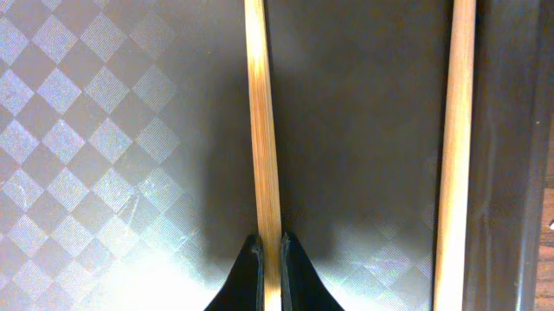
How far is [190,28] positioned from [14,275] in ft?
0.40

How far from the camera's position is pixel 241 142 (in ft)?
0.33

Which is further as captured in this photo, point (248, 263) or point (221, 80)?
point (221, 80)

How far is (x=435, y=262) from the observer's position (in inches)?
3.94

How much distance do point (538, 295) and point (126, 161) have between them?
15.8 cm

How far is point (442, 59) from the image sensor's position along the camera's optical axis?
9.3cm

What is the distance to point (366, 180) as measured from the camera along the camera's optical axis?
0.10 m

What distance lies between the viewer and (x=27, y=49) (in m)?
0.10

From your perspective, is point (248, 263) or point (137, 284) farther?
point (137, 284)

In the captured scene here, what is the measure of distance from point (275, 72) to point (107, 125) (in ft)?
0.21

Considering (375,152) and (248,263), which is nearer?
(248,263)

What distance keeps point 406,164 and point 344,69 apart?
39 mm

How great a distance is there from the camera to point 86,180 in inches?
4.20

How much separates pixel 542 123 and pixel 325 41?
0.252 feet

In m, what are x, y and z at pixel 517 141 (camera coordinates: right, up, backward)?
(0.082, 0.004, -0.094)

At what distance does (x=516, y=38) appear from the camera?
0.09 meters

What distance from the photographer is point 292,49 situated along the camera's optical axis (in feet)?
0.32

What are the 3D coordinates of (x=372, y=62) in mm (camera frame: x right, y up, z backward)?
(33, 31, -95)

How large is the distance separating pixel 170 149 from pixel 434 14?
0.10 metres

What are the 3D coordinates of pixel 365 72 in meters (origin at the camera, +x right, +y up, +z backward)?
(0.031, 0.028, -0.096)

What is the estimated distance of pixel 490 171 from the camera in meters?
0.10
